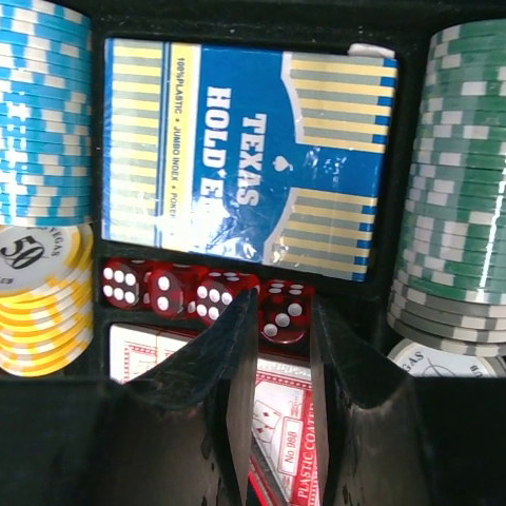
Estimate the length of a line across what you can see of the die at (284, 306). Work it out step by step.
Real size ≈ 2.0 cm
Endpoints: (280, 343), (288, 281)
Size in pixels = √((288 - 280)² + (343 - 281)²) = 63 px
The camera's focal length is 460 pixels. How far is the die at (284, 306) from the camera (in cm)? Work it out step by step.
Depth = focal length × real size / size in pixels = 460 × 2.0 / 63 = 14.6 cm
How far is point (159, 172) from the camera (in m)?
0.147
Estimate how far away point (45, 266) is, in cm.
15.5
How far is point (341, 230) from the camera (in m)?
0.138
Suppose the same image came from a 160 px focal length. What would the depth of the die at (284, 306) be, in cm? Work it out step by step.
Depth = focal length × real size / size in pixels = 160 × 2.0 / 63 = 5.1 cm
